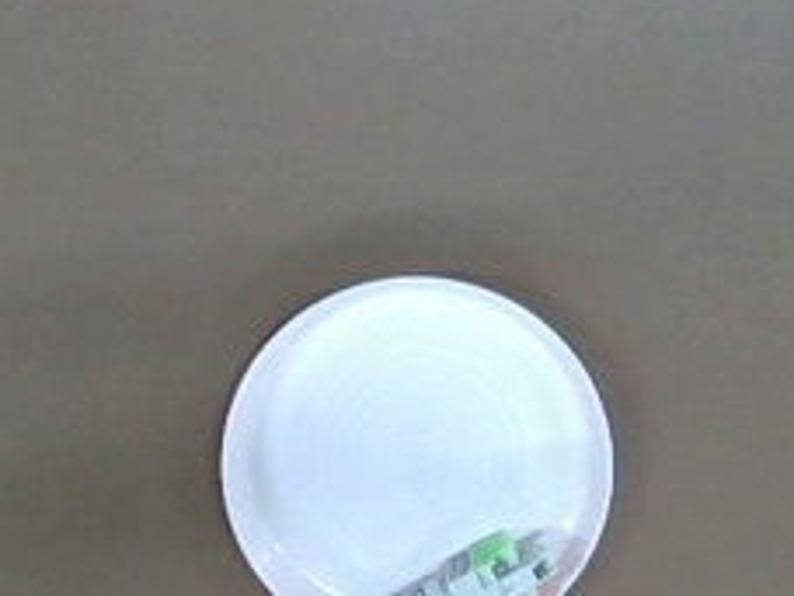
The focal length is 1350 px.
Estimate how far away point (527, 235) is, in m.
0.639
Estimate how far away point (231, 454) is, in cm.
64.1
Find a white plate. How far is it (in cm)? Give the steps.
Pixel: (412, 416)
Opposite edges: (230, 523), (595, 393)
Size in the image = √((595 - 230)² + (523 - 393)²) = 387 px
True size ≈ 18.5 cm
Depth = focal length · true size / size in the image = 1350 · 18.5 / 387 = 64.5 cm
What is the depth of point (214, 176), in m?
0.638
